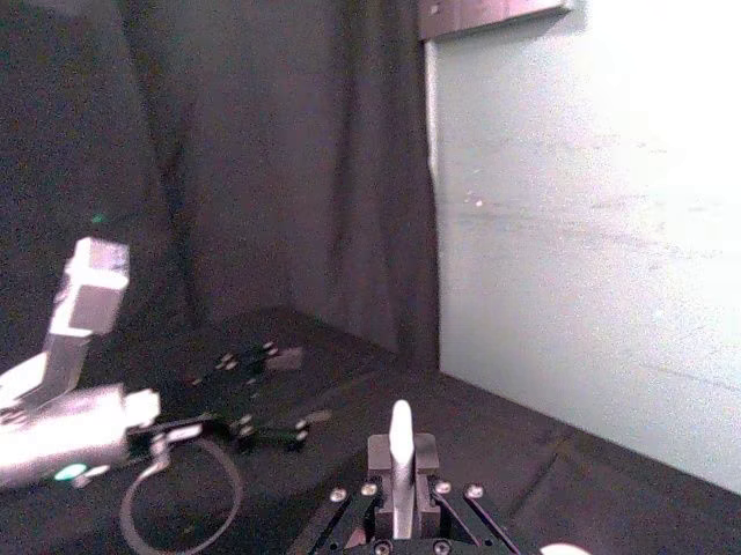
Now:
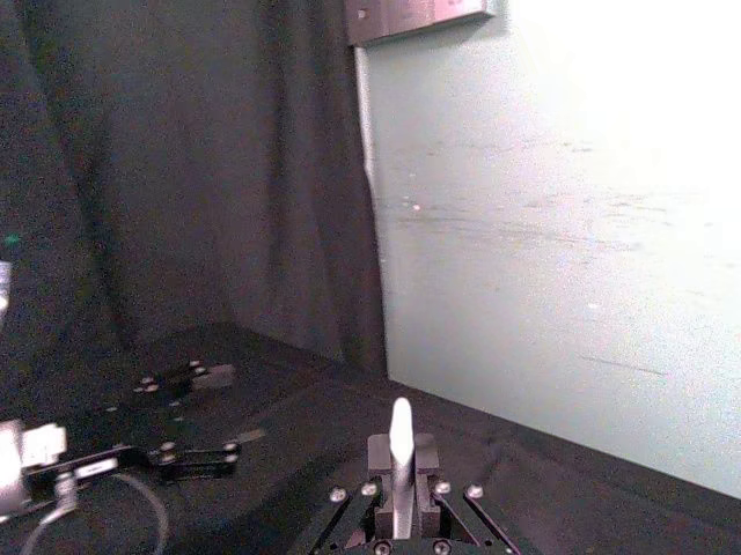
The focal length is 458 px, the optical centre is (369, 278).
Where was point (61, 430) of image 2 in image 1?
[156, 396]
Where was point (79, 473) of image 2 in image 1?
[170, 436]
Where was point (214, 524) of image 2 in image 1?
[282, 494]
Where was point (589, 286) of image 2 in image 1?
[657, 292]
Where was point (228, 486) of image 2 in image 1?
[296, 461]
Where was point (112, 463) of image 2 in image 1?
[197, 430]
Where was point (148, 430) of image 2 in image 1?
[228, 403]
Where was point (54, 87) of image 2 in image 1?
[148, 82]
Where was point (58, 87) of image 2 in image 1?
[151, 82]
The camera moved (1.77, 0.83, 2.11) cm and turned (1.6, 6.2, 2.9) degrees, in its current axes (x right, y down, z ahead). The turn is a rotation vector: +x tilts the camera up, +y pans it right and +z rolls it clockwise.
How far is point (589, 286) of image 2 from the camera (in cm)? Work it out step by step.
Same point in image 1: (657, 292)
Lens distortion: small
Corrected for the turn = (657, 292) rotated by (-1.6, -6.2, -2.9) degrees = (593, 291)
Parallax in y = 291 - 286 = 5 px, too small to triangulate
Depth by eye ≈ 70.0 cm
